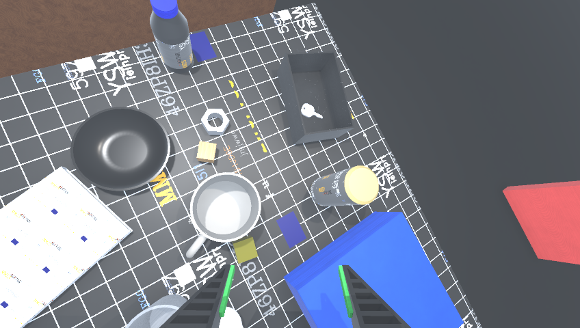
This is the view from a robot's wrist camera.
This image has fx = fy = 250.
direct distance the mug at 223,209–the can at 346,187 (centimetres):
20
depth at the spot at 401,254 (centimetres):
40
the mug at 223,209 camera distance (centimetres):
40
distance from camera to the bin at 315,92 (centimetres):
49
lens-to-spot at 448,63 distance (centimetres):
177
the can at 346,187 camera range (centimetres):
33
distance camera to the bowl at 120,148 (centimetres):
37
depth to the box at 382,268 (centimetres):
38
